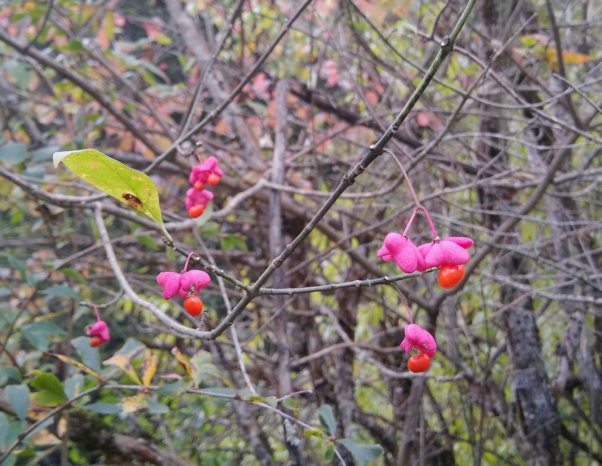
What's the camera depth reading for the pink flower-like husk at 446,251? Measure in cm.
Answer:
15.3
Would the serrated green leaf at 115,180 be farther from the viewpoint than the yellow leaf at 76,364? Yes or no?
Answer:
No.
How far away does the spot at 120,187 sit from the point where this was shot? Measure in cm.
Answer:
14.5
Q: distance between the pink flower-like husk at 446,251 and the serrated green leaf at 115,180? Measure in cm.
Answer:
9.1
